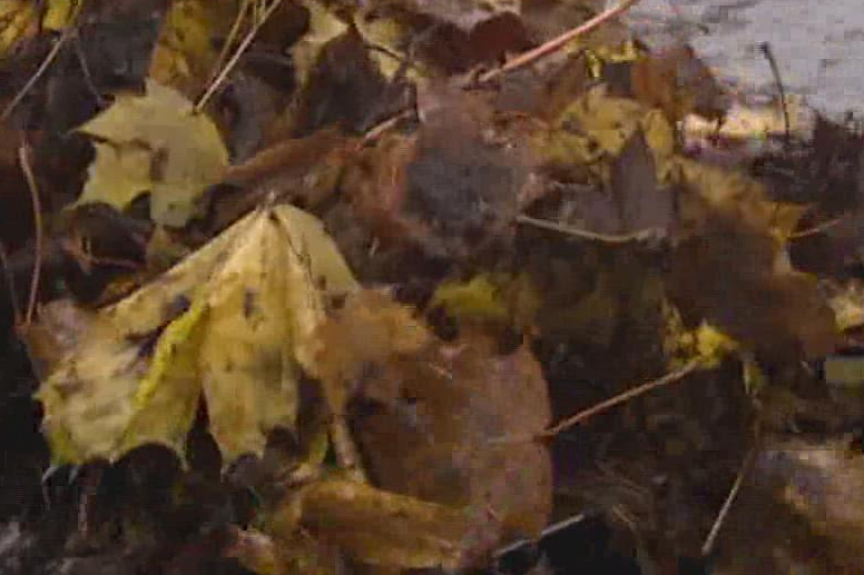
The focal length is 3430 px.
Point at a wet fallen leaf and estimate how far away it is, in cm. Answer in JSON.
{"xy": [200, 346], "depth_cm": 140.1}
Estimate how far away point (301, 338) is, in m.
1.402
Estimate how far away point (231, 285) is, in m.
1.405
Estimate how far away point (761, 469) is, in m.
1.542
